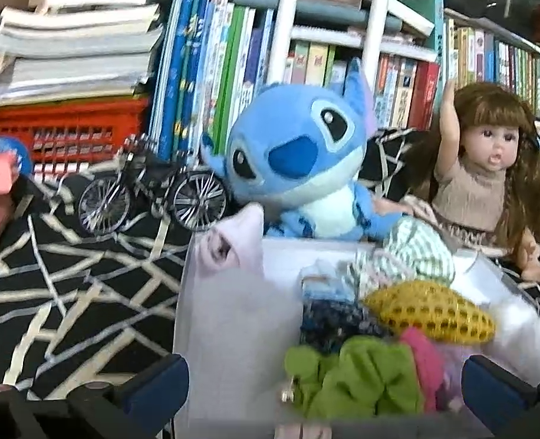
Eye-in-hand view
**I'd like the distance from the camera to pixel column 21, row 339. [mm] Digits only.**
270

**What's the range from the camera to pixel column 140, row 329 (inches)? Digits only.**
12.0

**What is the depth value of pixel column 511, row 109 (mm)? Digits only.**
434

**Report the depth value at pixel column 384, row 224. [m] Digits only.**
0.454

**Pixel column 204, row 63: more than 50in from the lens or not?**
No

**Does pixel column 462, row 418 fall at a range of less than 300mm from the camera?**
Yes

